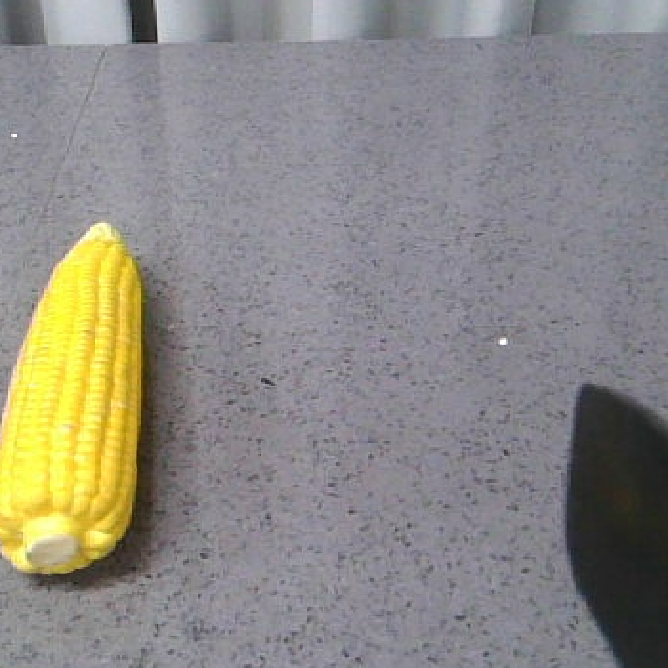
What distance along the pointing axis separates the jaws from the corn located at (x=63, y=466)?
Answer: 6.2 inches
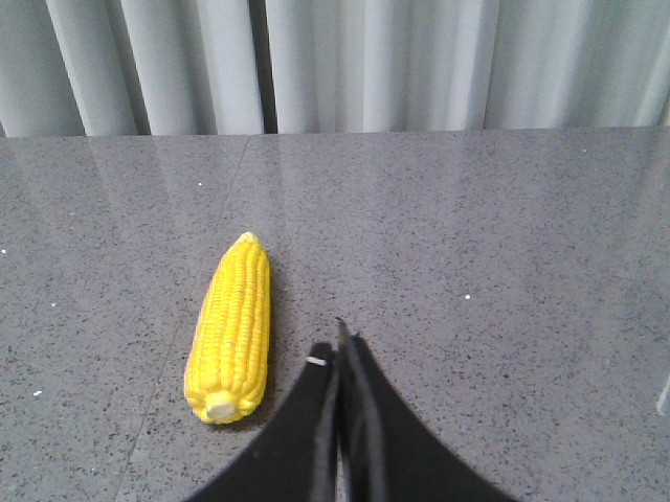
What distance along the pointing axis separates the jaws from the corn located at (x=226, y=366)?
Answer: 6.2 inches
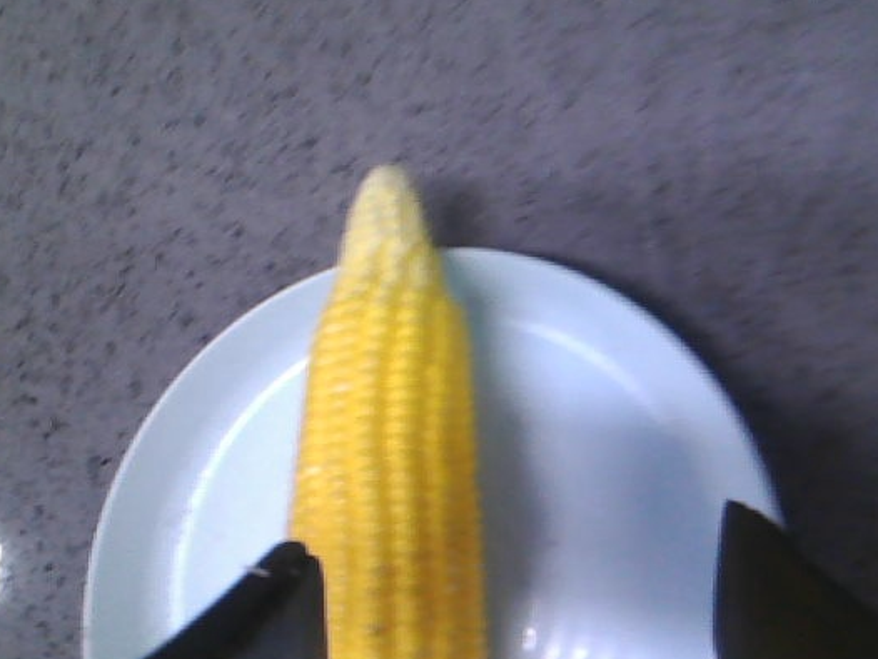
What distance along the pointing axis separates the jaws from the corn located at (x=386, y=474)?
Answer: 2.4 inches
